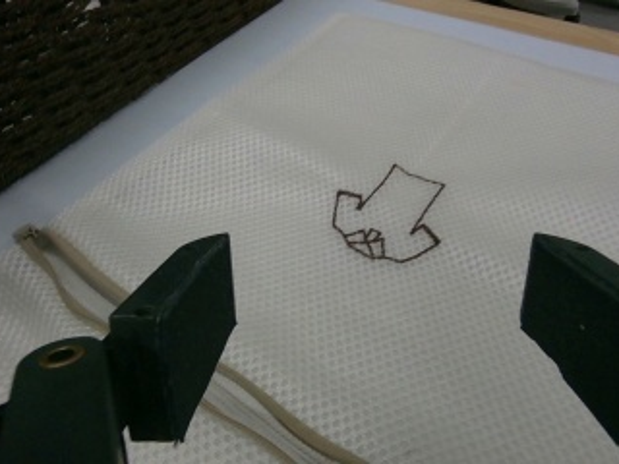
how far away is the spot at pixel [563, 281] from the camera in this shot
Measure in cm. 8.2 cm
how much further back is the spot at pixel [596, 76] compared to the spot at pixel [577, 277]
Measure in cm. 21.0 cm
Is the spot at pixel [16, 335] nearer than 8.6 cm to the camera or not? no
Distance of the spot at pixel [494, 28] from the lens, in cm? 34.4 cm
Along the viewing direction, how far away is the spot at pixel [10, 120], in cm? 24.7 cm
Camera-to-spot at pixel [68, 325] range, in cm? 19.7 cm
